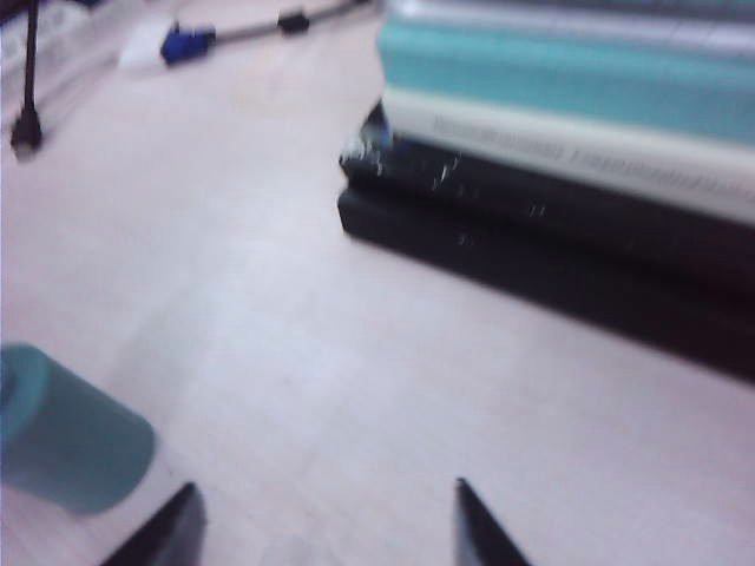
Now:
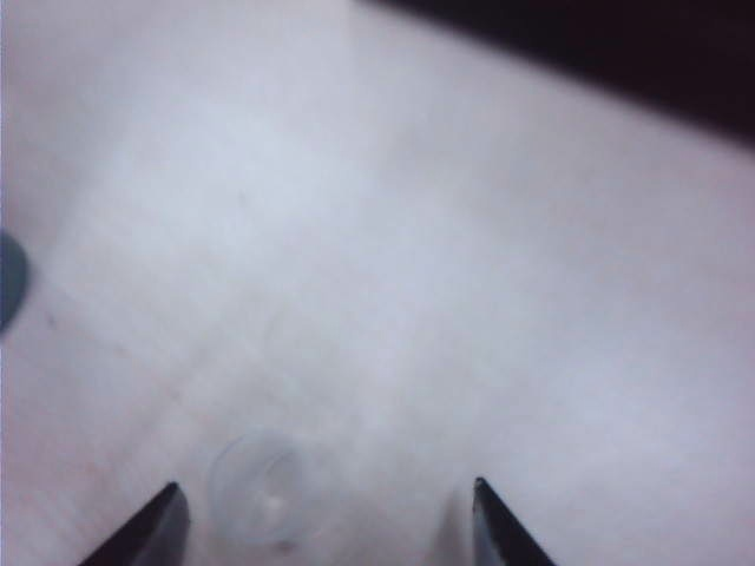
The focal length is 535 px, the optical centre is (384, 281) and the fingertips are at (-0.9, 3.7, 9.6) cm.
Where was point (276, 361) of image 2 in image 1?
[310, 489]
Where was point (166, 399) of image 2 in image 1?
[243, 518]
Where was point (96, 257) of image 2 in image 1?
[196, 427]
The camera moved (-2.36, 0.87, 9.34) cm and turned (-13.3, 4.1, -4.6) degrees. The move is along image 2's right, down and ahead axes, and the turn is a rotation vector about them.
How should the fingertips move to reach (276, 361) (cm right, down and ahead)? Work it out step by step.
Match in image 1: (310, 489)
Lens distortion: small
Corrected for the turn = (310, 489) rotated by (13.3, -4.1, 4.6) degrees = (265, 350)
Disparity in x = 265 - 276 = -11 px
Pixels from centre = 265 - 384 = -119 px
Depth = (focal length * move right - pixels from centre * move ahead) / disparity = (535 * (-2.36) - (-119) * 9.34) / (-11) = (-1262.6 - (-1111.46)) / (-11) = -151.14 / (-11) = 13.7 cm
Right of the camera = (x - centre x) * depth / focal length = (276 - 384) * 13.7 / 535 = -2.8 cm
Down from the camera = (y - centre y) * depth / focal length = (361 - 281) * 13.7 / 535 = 2.0 cm
From the fingertips = (right, down, depth) - fingertips = (-2.8, 2.0, 13.7) - (-0.9, 3.7, 9.6) = (-1.9, -1.7, 4.1) cm
Between the fingers? no
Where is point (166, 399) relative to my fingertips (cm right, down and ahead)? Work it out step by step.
Match in image 1: (243, 518)
Lens distortion: small
Corrected for the turn = (243, 518) rotated by (13.3, -4.1, 4.6) degrees = (199, 372)
Disparity in x = 199 - 166 = 33 px
Pixels from centre = 199 - 384 = -185 px
Depth = (focal length * move right - pixels from centre * move ahead) / disparity = (535 * (-2.36) - (-185) * 9.34) / 33 = (-1262.6 - (-1727.9)) / 33 = 465.3 / 33 = 14.1 cm
Right of the camera = (x - centre x) * depth / focal length = (166 - 384) * 14.1 / 535 = -5.7 cm
Down from the camera = (y - centre y) * depth / focal length = (399 - 281) * 14.1 / 535 = 3.1 cm
From the fingertips = (right, down, depth) - fingertips = (-5.7, 3.1, 14.1) - (-0.9, 3.7, 9.6) = (-4.8, -0.6, 4.5) cm
Between the fingers? no
